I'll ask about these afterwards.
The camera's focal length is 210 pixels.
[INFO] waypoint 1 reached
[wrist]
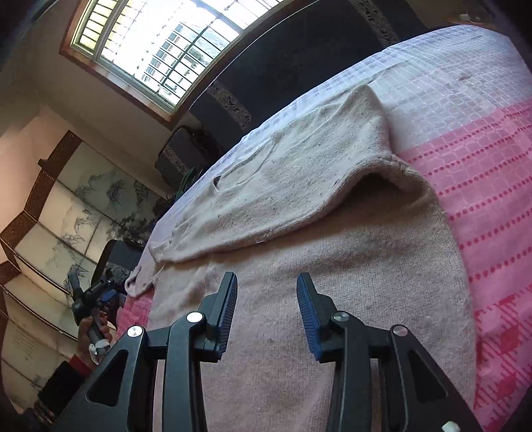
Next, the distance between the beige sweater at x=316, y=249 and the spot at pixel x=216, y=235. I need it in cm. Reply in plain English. The segment joining the beige sweater at x=316, y=249 and the spot at pixel x=216, y=235 has a length of 14.8 cm.
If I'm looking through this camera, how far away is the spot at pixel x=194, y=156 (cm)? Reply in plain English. The z-distance from the camera to the spot at pixel x=194, y=156 is 149.2 cm.
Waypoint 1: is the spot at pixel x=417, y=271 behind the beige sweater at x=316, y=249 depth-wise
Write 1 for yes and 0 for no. 0
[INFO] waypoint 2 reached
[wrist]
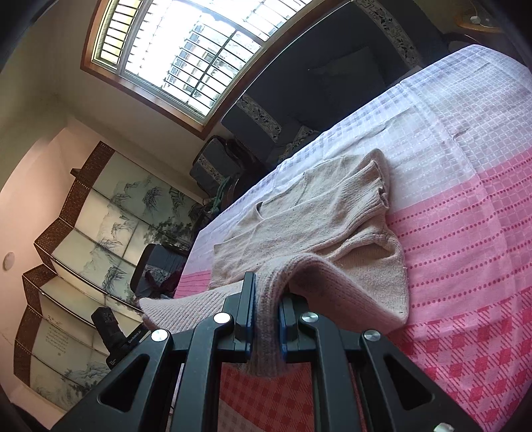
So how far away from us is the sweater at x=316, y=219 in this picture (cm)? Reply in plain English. The sweater at x=316, y=219 lies at roughly 30.3 cm from the camera.
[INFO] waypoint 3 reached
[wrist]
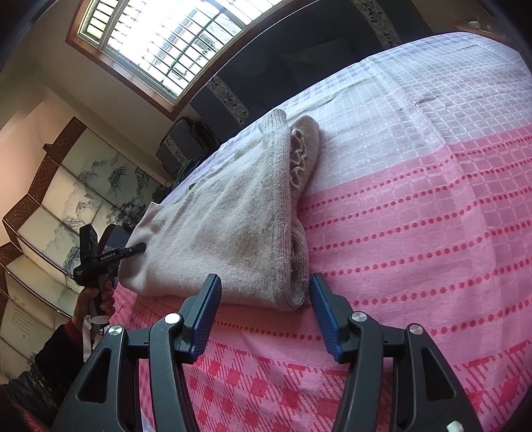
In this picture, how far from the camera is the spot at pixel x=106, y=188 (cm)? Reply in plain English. The distance from the camera to the spot at pixel x=106, y=188 is 166.1 cm.
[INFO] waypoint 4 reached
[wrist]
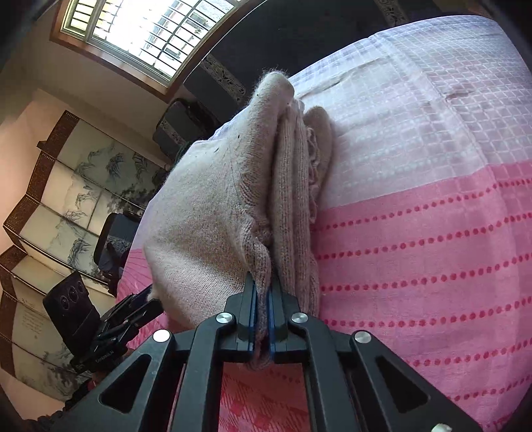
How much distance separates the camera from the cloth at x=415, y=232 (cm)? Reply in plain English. Measured from the camera, the cloth at x=415, y=232 is 8.9 cm away.
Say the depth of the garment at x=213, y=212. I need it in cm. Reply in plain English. From where the picture was taken, the garment at x=213, y=212 is about 15.0 cm away.
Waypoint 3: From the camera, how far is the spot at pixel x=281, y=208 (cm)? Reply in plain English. Measured from the camera, the spot at pixel x=281, y=208 is 14.4 cm away.
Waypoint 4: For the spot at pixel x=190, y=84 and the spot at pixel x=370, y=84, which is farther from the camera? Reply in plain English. Between the spot at pixel x=190, y=84 and the spot at pixel x=370, y=84, the greater distance from the camera belongs to the spot at pixel x=190, y=84.
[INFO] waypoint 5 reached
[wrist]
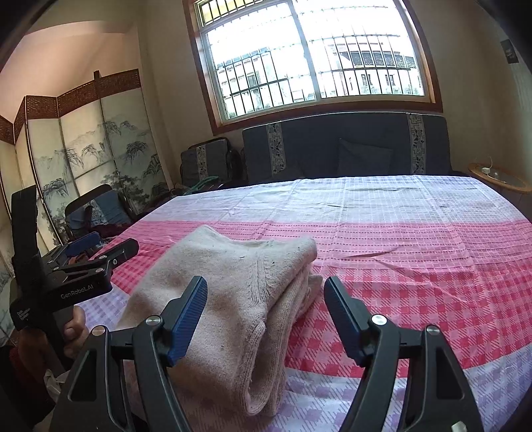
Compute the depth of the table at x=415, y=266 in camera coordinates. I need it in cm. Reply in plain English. From the look of it, the table at x=415, y=266 is 24.3 cm from the camera.
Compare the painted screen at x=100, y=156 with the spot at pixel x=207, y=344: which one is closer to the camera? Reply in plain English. Looking at the painted screen at x=100, y=156 and the spot at pixel x=207, y=344, the camera sits closer to the spot at pixel x=207, y=344.
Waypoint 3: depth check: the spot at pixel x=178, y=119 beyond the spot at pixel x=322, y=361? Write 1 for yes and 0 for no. 1
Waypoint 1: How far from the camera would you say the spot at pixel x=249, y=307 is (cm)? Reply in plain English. The depth of the spot at pixel x=249, y=307 is 16.8 cm.
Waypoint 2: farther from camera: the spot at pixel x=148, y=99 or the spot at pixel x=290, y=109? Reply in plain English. Of the spot at pixel x=148, y=99 and the spot at pixel x=290, y=109, the more remote from the camera is the spot at pixel x=148, y=99.
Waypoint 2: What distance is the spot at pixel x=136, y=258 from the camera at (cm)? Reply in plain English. The spot at pixel x=136, y=258 sits 191.0 cm from the camera.
